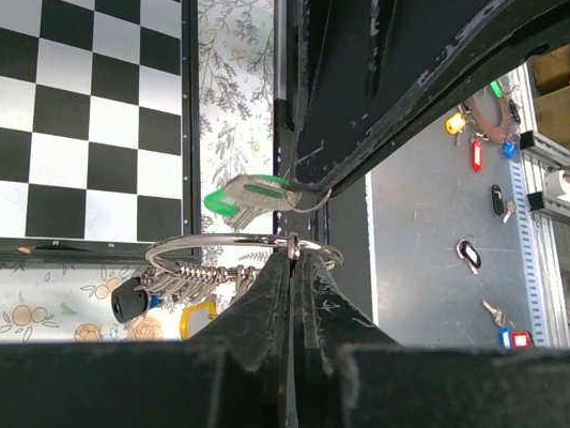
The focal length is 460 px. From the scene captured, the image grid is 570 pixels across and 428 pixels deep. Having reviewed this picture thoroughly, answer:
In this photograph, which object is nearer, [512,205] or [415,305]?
[415,305]

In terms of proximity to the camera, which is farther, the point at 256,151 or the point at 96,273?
the point at 256,151

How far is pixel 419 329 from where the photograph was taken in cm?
52.3

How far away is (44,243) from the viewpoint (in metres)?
0.30

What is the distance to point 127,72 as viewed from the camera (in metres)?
0.36

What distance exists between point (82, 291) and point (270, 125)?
0.23 metres

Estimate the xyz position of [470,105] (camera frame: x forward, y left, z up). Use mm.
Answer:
(691, -285, 167)

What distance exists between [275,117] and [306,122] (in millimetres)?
334

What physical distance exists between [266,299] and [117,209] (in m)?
0.26

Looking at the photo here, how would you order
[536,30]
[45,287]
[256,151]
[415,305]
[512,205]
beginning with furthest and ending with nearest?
[512,205], [415,305], [256,151], [45,287], [536,30]

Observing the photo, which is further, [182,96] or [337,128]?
[182,96]

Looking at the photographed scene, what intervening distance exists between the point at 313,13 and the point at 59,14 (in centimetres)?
27.9

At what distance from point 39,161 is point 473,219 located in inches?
21.31

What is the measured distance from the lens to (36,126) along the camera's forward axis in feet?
1.03

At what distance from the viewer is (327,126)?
0.14m

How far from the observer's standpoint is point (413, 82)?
0.12 m

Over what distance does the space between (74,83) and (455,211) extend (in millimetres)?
483

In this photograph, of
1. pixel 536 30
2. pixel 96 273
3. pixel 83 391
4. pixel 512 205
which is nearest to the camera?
pixel 83 391

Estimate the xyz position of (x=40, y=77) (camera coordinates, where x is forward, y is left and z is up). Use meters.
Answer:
(0.321, 0.169, 0.094)

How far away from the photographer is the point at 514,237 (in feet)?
2.30

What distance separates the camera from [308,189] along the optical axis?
14.1 cm

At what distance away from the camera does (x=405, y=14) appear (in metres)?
0.12

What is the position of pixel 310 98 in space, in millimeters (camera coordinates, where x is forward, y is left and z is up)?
(141, -8, 36)
